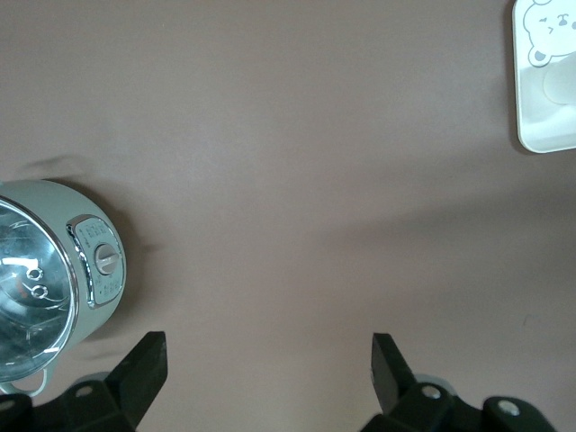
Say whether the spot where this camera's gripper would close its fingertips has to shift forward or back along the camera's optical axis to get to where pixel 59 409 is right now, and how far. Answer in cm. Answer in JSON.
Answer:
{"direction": "back", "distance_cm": 6.1}

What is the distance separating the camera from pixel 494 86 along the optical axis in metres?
0.484

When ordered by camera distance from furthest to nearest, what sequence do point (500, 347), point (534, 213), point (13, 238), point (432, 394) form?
1. point (500, 347)
2. point (534, 213)
3. point (13, 238)
4. point (432, 394)

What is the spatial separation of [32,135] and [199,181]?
256mm

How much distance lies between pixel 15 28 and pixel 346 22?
1.518 ft

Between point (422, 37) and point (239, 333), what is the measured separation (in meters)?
0.512

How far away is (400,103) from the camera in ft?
1.613

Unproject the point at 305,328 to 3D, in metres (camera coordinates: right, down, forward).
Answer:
(0.023, 0.172, 0.551)

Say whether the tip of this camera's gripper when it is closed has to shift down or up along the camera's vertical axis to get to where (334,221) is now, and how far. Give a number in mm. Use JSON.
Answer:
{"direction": "up", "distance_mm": 59}

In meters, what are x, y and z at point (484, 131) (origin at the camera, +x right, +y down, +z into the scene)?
(0.277, -0.126, 0.495)

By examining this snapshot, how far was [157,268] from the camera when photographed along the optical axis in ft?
1.776

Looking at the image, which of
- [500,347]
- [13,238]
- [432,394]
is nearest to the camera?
[432,394]

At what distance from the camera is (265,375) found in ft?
1.857

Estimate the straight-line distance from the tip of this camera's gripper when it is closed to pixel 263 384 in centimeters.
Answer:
45.6

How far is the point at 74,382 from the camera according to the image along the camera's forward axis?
22.73 inches

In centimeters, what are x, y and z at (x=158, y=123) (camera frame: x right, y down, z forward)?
(-19.2, -14.0, 50.5)

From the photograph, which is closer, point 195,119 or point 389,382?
point 389,382

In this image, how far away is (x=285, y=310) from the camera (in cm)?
54.7

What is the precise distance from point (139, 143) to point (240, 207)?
17.6 cm

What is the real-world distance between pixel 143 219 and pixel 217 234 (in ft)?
0.377

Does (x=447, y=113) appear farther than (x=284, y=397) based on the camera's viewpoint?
No

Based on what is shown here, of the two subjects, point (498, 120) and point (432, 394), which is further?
point (498, 120)

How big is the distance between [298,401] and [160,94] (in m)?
0.526

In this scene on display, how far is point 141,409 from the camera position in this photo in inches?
5.03

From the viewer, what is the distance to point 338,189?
20.22 inches

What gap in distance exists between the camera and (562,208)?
509mm

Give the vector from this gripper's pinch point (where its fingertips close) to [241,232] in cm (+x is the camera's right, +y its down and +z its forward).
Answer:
(-6.4, -4.3, 36.4)
